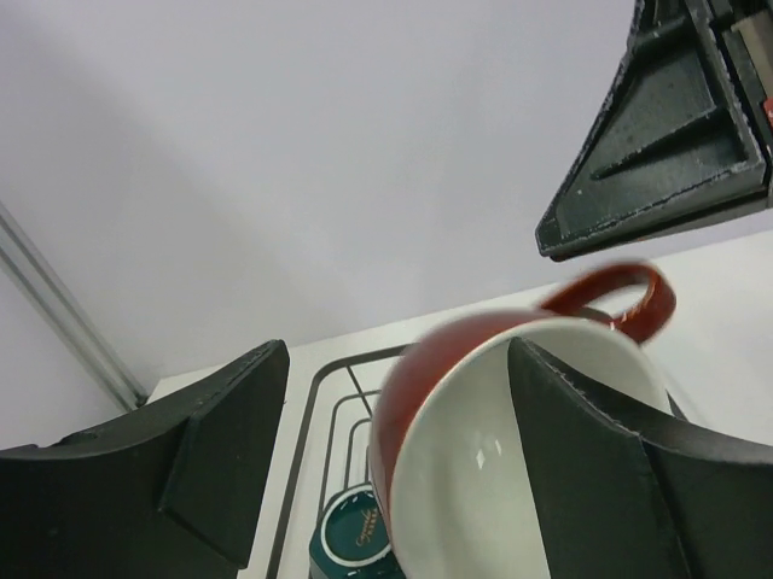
Query: Slicing the image top to bottom at a point between the red handle located at x=640, y=322 and the red cup located at x=452, y=487, would the red cup located at x=452, y=487 be in the right or left half?
Result: left
Query: If the red handle located at x=640, y=322 shifted slightly right in the frame, would the horizontal distance between the red handle located at x=640, y=322 and the red cup located at x=452, y=487 shrink?
Result: no
